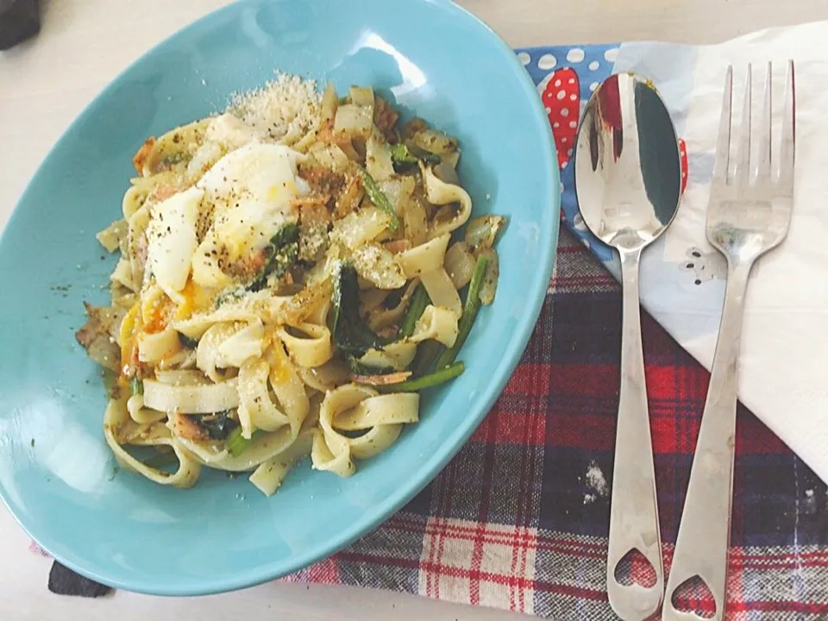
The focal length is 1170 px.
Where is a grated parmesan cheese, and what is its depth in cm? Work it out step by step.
Pixel: (280, 107)
Endpoints: (228, 110), (320, 104)
Size in the image = √((320 - 228)² + (110 - 104)²) = 92 px
Actual size ≈ 3.4 cm
Distance from the camera = focal length × actual size / size in the image = 1170 × 3.4 / 92 = 43.2 cm
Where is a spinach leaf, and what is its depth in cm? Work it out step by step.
Pixel: (350, 316)
Endpoints: (341, 264), (359, 357)
Size in the image = √((359 - 341)² + (357 - 264)²) = 95 px
Actual size ≈ 3.1 cm
Distance from the camera = focal length × actual size / size in the image = 1170 × 3.1 / 95 = 38.2 cm
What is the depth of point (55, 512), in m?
0.379
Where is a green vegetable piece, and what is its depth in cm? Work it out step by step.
Pixel: (467, 315)
Endpoints: (443, 368), (486, 259)
Size in the image = √((486 - 443)² + (368 - 259)²) = 117 px
Actual size ≈ 3.8 cm
Distance from the camera = focal length × actual size / size in the image = 1170 × 3.8 / 117 = 38.0 cm
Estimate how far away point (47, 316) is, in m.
0.423
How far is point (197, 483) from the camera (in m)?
0.389
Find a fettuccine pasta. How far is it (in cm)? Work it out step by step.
Pixel: (287, 288)
Endpoints: (118, 461), (435, 133)
Size in the image = √((435 - 118)² + (461 - 133)²) = 456 px
Actual size ≈ 15.5 cm
Distance from the camera = focal length × actual size / size in the image = 1170 × 15.5 / 456 = 39.8 cm
